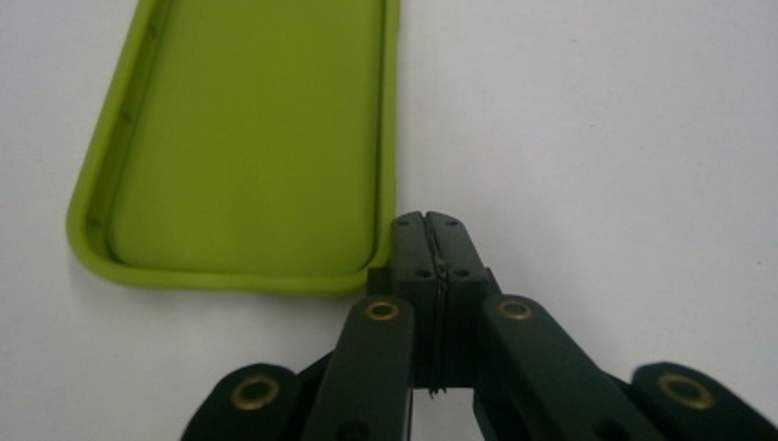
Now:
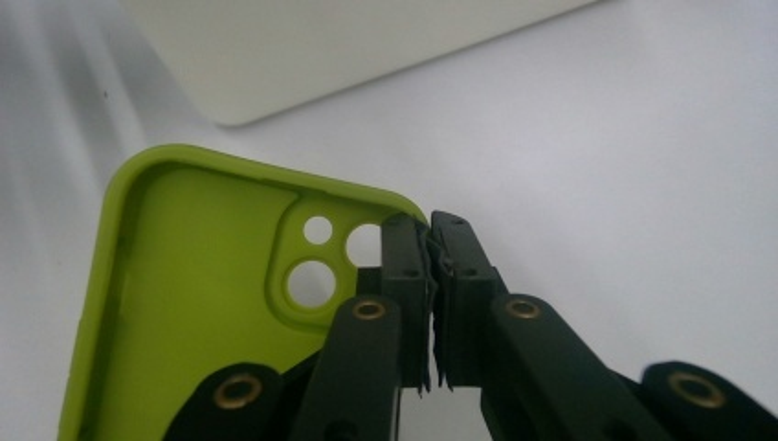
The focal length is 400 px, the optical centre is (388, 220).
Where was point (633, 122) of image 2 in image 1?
out of view
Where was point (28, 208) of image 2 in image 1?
out of view
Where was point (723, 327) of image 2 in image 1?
[745, 92]
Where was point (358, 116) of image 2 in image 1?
out of view
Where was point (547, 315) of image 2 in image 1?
on the gripper
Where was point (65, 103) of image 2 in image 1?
out of view
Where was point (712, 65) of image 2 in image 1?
out of view
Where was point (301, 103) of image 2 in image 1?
out of view
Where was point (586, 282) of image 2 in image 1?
[617, 23]
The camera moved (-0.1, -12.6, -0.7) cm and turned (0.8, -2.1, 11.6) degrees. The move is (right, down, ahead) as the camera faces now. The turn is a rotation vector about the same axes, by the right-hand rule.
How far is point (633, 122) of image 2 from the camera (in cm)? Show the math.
Same point in image 1: out of view, so can't triangulate
Depth ≈ 20.7 cm
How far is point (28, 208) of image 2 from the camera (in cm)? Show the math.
Same point in image 1: out of view, so can't triangulate
Depth ≈ 17.1 cm
